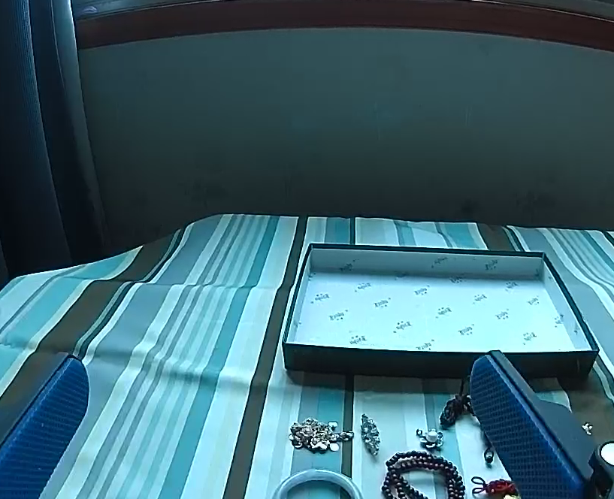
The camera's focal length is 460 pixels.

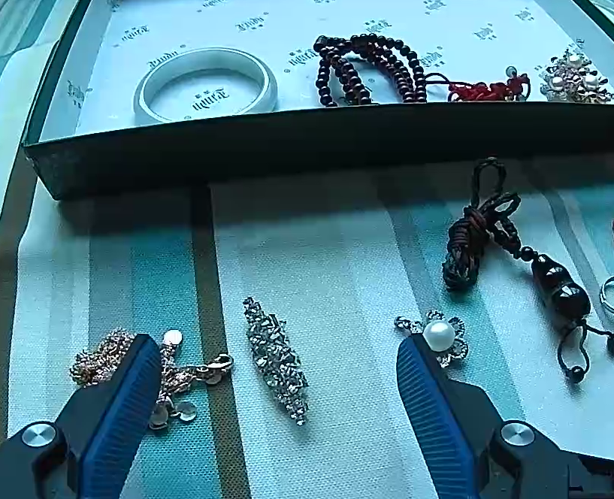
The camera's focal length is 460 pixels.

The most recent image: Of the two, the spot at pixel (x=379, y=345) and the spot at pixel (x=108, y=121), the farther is the spot at pixel (x=108, y=121).
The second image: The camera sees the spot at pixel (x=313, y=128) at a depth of 6.6 inches.
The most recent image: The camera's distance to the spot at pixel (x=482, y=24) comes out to 10.6 inches.
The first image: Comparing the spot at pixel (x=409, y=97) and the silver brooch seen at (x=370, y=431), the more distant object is the spot at pixel (x=409, y=97).
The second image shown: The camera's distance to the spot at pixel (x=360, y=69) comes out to 9.2 inches.
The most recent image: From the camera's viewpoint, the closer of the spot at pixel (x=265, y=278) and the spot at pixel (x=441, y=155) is the spot at pixel (x=265, y=278).
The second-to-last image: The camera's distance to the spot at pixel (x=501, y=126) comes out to 36.2 inches.
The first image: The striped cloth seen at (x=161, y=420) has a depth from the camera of 15.4 inches.
